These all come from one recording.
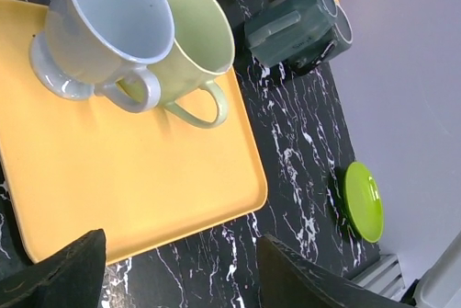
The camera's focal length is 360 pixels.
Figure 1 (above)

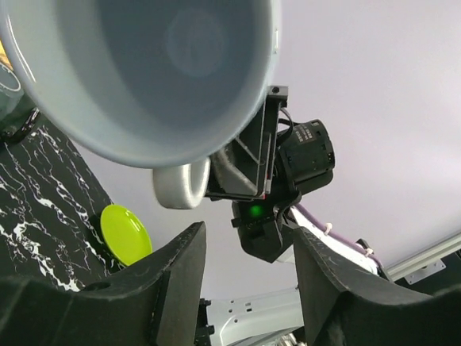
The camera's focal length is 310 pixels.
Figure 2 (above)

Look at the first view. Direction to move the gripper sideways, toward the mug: left.
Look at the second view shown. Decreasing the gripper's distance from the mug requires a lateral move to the left.
